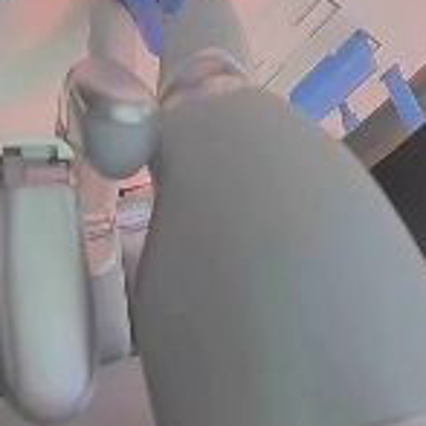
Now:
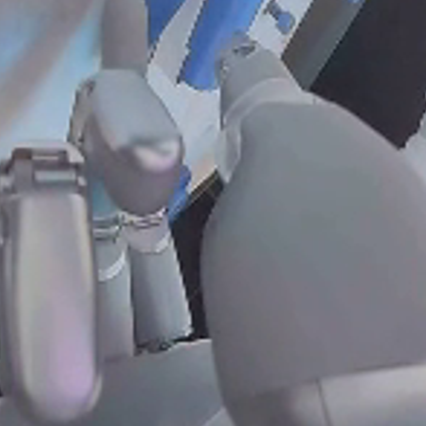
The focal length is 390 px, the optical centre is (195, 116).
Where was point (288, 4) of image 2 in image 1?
[356, 108]
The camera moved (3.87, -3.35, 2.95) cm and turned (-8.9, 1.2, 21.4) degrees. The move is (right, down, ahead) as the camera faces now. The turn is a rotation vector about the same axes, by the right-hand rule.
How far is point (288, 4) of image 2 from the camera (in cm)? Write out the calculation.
Match in image 1: (356, 108)
Lens distortion: too large to triangulate
Estimated depth ≈ 29.4 cm
